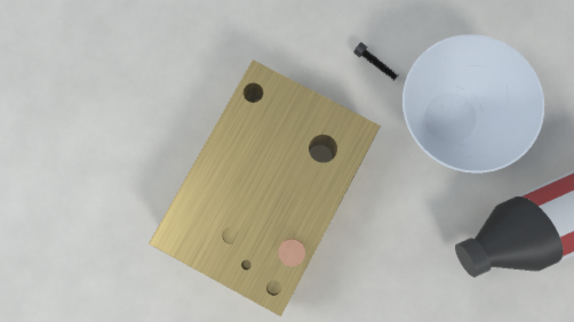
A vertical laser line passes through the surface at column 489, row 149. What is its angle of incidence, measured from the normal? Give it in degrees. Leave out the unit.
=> 56
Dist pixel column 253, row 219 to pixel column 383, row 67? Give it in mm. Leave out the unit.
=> 187
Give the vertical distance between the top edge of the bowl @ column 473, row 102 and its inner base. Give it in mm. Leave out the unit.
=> 49
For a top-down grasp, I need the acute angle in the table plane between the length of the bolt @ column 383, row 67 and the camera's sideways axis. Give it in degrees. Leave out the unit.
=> 40
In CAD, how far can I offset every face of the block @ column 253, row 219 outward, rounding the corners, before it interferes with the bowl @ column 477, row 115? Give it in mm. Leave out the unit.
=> 20
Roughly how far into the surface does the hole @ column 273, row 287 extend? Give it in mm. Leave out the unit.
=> 8
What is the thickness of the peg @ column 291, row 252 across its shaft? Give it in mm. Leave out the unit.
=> 21
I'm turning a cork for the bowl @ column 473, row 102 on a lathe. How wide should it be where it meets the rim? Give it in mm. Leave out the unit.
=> 113
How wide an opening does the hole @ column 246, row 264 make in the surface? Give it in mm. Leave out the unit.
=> 8
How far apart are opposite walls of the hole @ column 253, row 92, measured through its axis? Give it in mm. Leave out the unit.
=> 17
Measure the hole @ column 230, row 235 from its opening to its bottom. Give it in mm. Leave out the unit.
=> 4
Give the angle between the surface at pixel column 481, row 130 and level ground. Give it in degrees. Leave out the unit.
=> 53
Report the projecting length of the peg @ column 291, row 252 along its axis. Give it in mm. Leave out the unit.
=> 11
